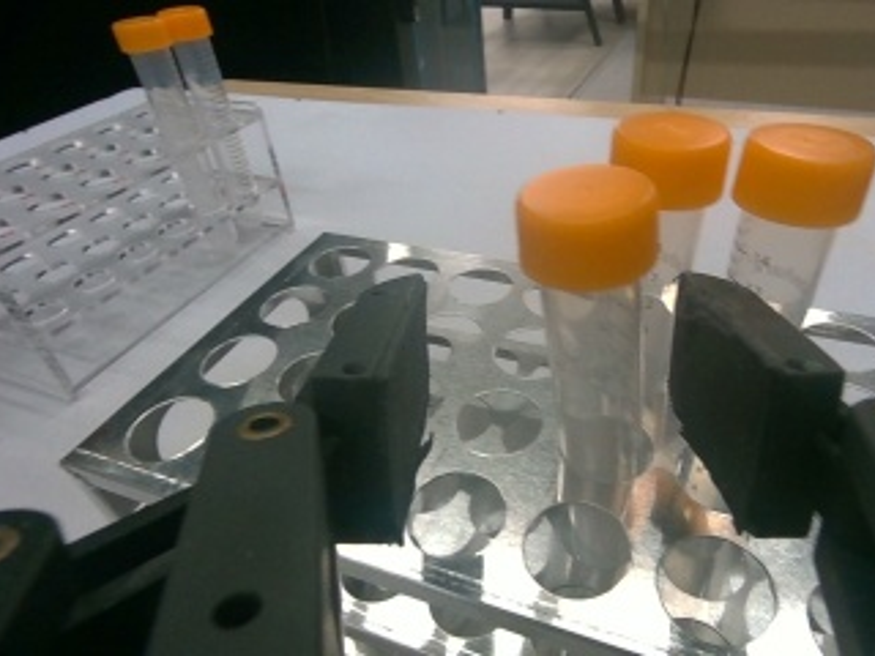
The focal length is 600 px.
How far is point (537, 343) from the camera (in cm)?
15.0
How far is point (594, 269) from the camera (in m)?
0.082
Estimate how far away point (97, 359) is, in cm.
26.1
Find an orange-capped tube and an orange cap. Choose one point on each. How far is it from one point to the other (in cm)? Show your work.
Orange-capped tube: pixel (808, 165), depth ≈ 9.2 cm
Orange cap: pixel (586, 206), depth ≈ 8.2 cm
Gap across the image ≈ 3.7 cm
Depth gap = 9.2 - 8.2 = 1.0 cm
Total distance = sqrt(gap across the image^2 + depth gap^2) = sqrt(3.7^2 + 1.0^2) = 3.8 cm
